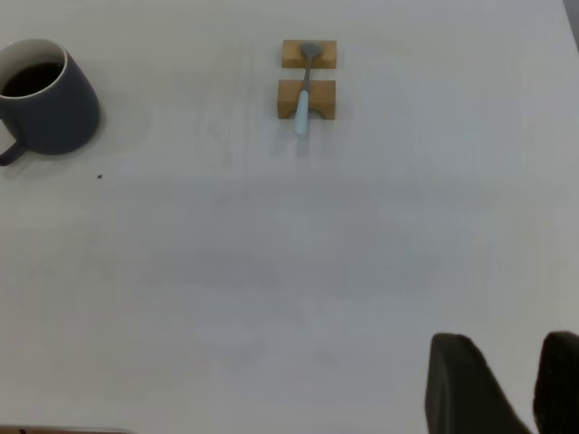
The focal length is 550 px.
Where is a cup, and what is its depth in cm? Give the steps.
Location: (54, 108)
Edges: (50, 42), (50, 155)
Apparent size = 155 − 42 = 113 px
True size ≈ 11.1 cm
Distance = focal length × true size ÷ apparent size = 550 × 11.1 ÷ 113 = 54.0 cm
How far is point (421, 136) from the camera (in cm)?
57.8
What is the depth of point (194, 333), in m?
0.477
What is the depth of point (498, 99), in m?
0.600
